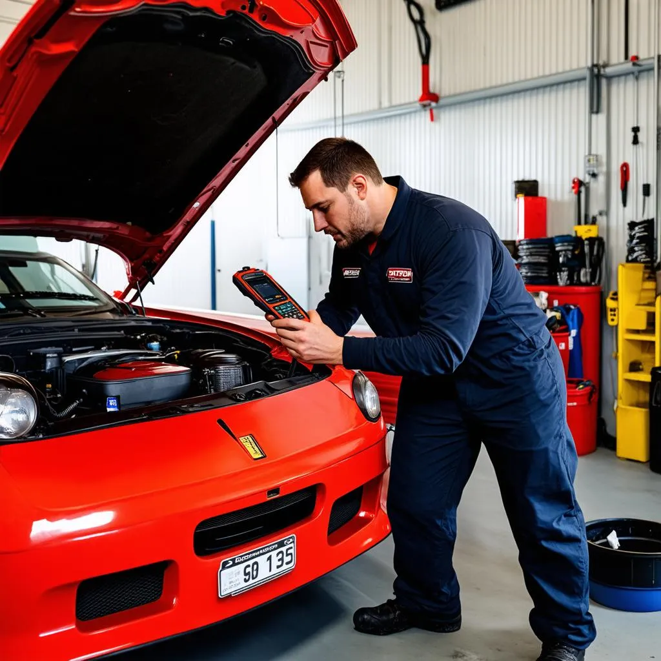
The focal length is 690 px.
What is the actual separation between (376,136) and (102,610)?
6502 mm

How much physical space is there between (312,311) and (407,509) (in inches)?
27.3

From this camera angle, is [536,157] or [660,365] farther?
[536,157]

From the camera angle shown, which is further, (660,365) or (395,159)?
(395,159)

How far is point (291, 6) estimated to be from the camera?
2.11 m

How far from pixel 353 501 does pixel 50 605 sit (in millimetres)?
990

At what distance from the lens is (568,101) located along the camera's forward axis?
5.48 metres

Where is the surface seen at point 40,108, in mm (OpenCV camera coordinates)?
(-904, -693, 2137)

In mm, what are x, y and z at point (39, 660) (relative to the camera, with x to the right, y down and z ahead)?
(-652, 738, 1533)

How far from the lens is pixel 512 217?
6.05 meters

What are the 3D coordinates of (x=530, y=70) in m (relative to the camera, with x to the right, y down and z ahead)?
(1.68, -2.18, 5.76)

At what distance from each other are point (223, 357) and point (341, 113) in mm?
5952

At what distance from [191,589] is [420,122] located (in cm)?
604

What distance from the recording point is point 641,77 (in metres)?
4.98

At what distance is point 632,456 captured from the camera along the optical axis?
440cm

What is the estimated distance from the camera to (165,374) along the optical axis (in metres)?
2.20

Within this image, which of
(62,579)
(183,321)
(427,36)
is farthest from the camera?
(427,36)

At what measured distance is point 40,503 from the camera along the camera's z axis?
1544mm

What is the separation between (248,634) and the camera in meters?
2.24

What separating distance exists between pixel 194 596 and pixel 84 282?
1.96m

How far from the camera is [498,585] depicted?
103 inches

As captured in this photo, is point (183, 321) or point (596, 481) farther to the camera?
point (596, 481)

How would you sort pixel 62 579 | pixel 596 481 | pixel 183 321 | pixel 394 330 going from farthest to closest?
pixel 596 481
pixel 183 321
pixel 394 330
pixel 62 579
